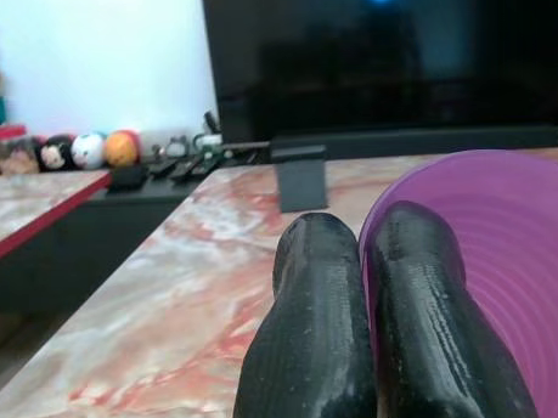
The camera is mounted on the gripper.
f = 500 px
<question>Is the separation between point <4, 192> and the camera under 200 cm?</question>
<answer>yes</answer>
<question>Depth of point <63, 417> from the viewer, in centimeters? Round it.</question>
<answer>35 cm</answer>
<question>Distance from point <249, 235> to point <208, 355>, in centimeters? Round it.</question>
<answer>23 cm</answer>
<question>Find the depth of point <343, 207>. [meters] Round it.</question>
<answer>0.66 m</answer>
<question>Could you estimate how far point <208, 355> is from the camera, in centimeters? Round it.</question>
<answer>39 cm</answer>
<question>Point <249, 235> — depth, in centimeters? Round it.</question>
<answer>61 cm</answer>
